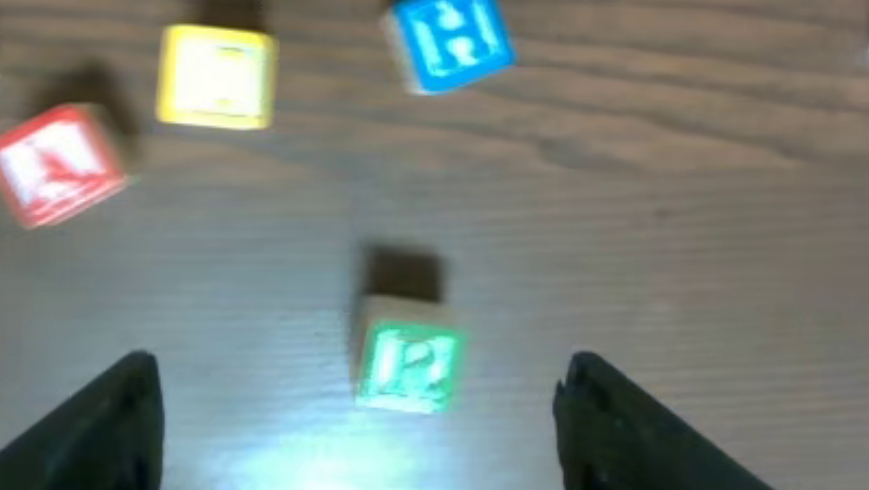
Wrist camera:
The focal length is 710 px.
Q: In the left-right direction, how far is the cube near x=215, y=59 from the fingers? Tell me briefly.
A: Roughly 1.7 in left for the cube near x=215, y=59.
Q: How far away from the viewer does the cube near x=215, y=59 sit? Tell me briefly.
A: Somewhere near 8.6 in.
